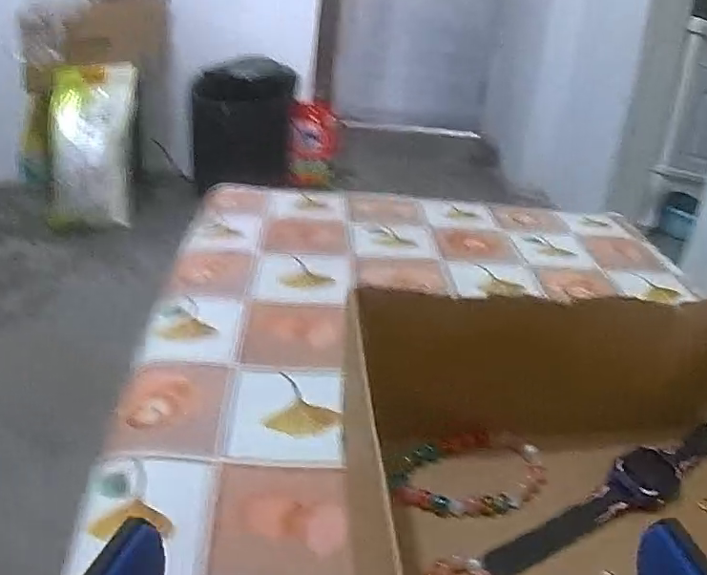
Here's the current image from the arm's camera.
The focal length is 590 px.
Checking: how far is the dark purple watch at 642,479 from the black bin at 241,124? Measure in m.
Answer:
1.638 m
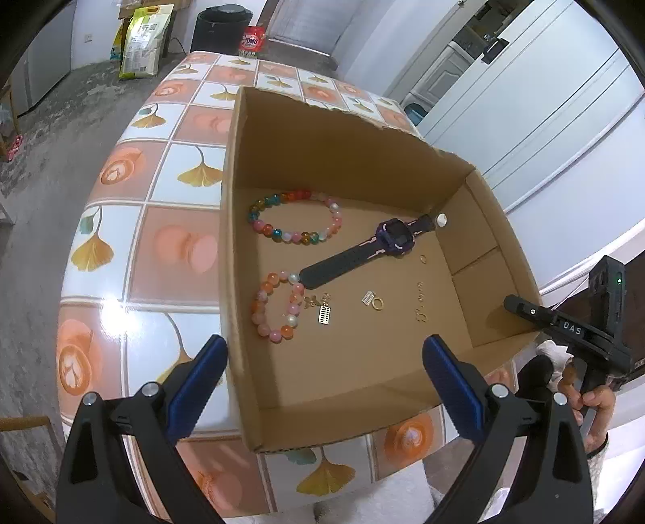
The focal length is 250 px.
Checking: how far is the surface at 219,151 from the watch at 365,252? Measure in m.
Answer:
0.200 m
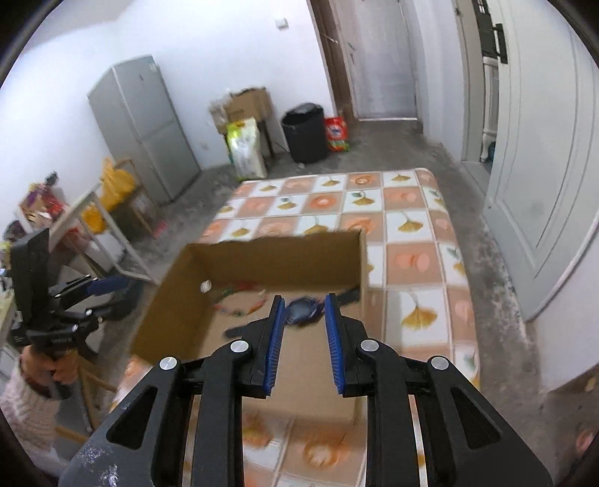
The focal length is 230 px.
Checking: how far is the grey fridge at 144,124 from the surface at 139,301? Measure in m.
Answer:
1.517 m
